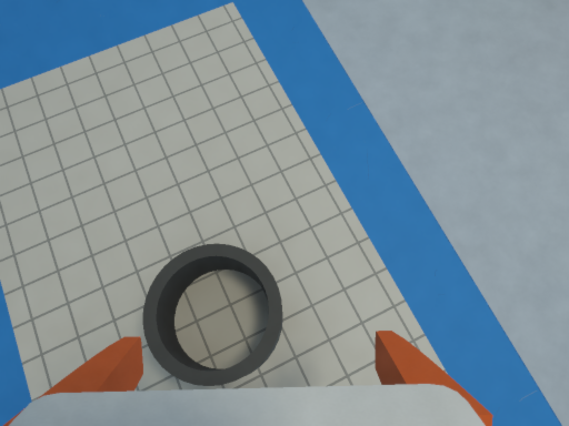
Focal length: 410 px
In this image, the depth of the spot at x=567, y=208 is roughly 1191 mm.
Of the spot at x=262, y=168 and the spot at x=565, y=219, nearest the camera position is the spot at x=262, y=168.
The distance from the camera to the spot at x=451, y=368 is 311 mm.
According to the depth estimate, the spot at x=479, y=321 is 322 mm from the camera.
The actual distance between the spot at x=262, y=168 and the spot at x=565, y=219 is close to 1158 mm.
